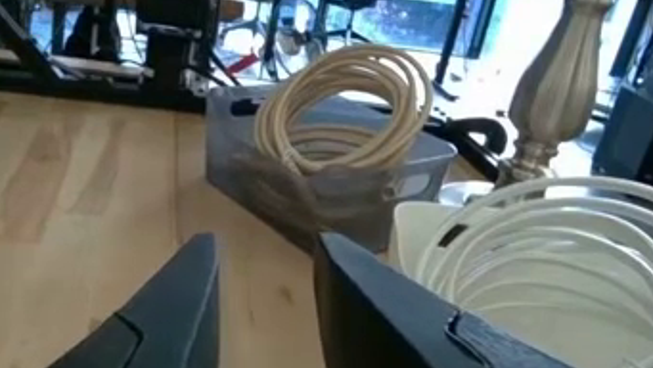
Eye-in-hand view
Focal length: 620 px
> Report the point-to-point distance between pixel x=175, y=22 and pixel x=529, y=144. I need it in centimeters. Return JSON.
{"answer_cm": 40.5}
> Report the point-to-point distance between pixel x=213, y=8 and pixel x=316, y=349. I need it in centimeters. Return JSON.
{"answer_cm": 45.9}
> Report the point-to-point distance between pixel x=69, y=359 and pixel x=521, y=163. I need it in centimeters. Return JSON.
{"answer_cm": 50.7}
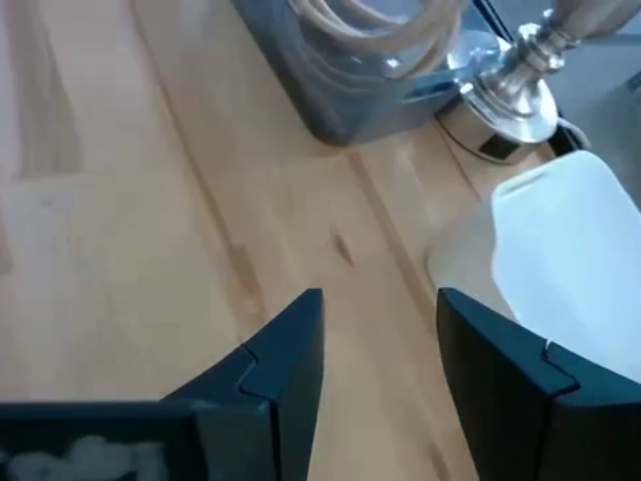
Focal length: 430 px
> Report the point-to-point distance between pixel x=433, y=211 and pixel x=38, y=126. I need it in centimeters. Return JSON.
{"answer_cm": 26.0}
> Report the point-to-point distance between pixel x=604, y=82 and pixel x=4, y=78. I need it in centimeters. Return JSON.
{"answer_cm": 290.7}
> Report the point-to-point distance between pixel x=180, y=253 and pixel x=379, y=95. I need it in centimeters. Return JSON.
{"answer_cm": 15.9}
